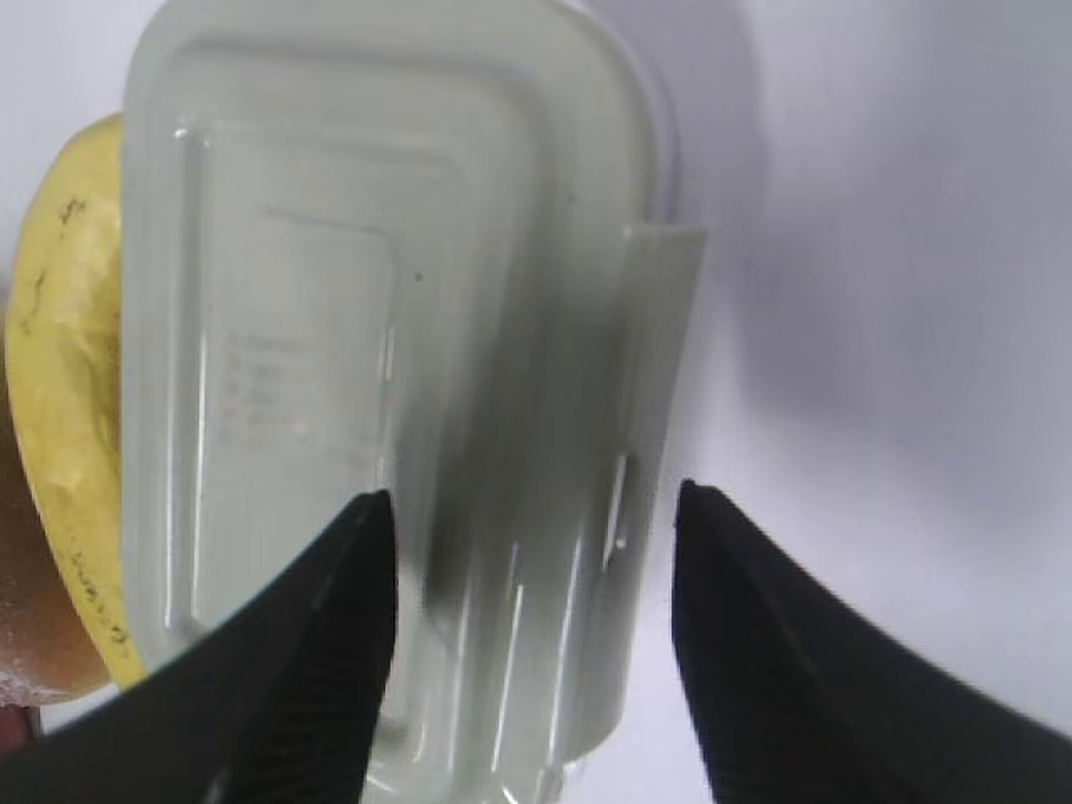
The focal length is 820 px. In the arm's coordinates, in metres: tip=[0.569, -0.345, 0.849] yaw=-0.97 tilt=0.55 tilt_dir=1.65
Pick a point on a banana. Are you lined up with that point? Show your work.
Banana: pixel (61, 325)
Spot straight below the gripper: (532, 544)
Offset right in the picture ≈ -0.142 m
Offset up in the picture ≈ 0.022 m
Picture right, in the arm's axes = (cos(yaw), sin(yaw)) = (cos(-0.97), sin(-0.97)) = (0.565, -0.825)
Picture up, in the arm's axes = (-sin(yaw), cos(yaw)) = (0.825, 0.565)
Move = offset right · picture right + offset up · picture up = -0.142 · (0.565, -0.825) + 0.022 · (0.825, 0.565) = (-0.062, 0.130) m
Target = tip + move = (0.569, -0.345) + (-0.062, 0.130) = (0.507, -0.215) m
Distance to move = √((-0.062)² + 0.130²) = 0.144 m
Lined up (within 0.02 m)? 0.144 ≥ 0.02, so no
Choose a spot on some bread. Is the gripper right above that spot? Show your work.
Bread: pixel (51, 662)
Spot straight below the gripper: (532, 544)
Offset right in the picture ≈ -0.158 m
Offset up in the picture ≈ -0.069 m
Picture right, in the arm's axes = (cos(yaw), sin(yaw)) = (cos(-0.97), sin(-0.97)) = (0.565, -0.825)
Picture up, in the arm's axes = (-sin(yaw), cos(yaw)) = (0.825, 0.565)
Move = offset right · picture right + offset up · picture up = -0.158 · (0.565, -0.825) + (-0.069) · (0.825, 0.565) = (-0.146, 0.091) m
Target = tip + move = (0.569, -0.345) + (-0.146, 0.091) = (0.423, -0.254) m
Distance to move = √((-0.146)² + 0.091²) = 0.172 m
Lined up (within 0.02 m)? 0.172 ≥ 0.02, so no
